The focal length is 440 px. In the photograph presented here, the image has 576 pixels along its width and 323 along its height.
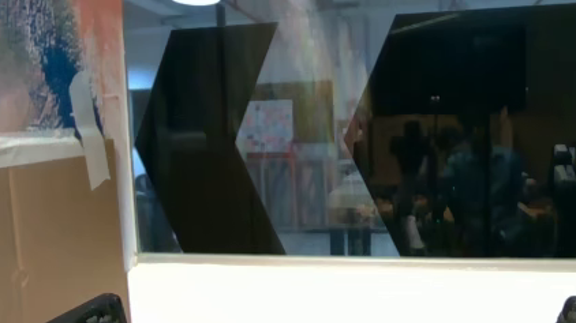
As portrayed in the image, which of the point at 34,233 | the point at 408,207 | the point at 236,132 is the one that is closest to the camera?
the point at 34,233

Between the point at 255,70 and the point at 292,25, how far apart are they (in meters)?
0.100

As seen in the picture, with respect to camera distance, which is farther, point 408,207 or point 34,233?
point 408,207

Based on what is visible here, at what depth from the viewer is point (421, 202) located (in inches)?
28.73

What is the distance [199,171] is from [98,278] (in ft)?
0.809

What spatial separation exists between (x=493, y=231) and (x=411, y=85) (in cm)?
27.8

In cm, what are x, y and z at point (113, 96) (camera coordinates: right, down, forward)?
(-31.0, -11.8, 83.6)

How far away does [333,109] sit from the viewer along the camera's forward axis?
75.5 cm

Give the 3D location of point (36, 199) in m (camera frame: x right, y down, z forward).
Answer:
(-0.353, 0.054, 0.666)

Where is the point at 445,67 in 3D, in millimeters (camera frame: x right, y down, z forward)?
(256, -153, 696)

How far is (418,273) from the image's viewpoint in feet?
2.343

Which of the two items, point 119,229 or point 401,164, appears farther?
point 119,229

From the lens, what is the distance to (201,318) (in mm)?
835

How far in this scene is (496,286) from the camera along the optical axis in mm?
677

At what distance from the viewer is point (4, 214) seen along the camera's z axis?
0.620m

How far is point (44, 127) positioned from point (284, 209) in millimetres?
392

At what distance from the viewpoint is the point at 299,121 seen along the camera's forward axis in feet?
2.541

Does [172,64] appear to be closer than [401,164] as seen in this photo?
No

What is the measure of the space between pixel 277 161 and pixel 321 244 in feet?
0.549

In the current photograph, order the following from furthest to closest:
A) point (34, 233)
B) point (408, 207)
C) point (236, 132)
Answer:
1. point (236, 132)
2. point (408, 207)
3. point (34, 233)

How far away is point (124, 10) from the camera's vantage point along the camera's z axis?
84.6 cm

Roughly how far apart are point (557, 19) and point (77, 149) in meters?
0.783

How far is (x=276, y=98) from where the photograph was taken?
0.782 meters
